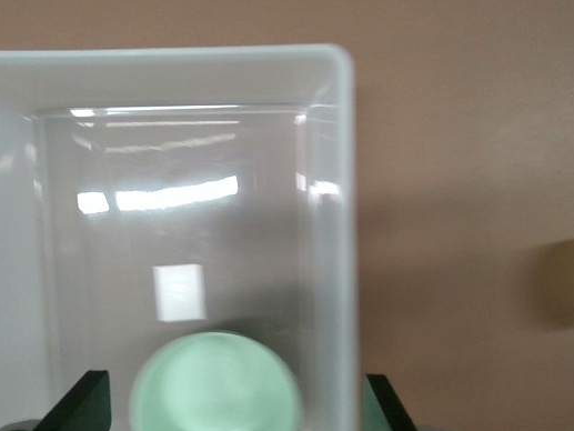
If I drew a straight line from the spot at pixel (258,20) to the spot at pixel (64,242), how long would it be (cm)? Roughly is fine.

24 centimeters

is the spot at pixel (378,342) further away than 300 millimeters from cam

Yep

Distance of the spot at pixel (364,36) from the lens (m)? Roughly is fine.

I'd say 0.36 meters.

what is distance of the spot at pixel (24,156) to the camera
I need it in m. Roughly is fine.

The depth is 0.33 meters.

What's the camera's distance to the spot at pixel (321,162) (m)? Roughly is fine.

0.34 meters.

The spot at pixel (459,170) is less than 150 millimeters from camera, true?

Nope

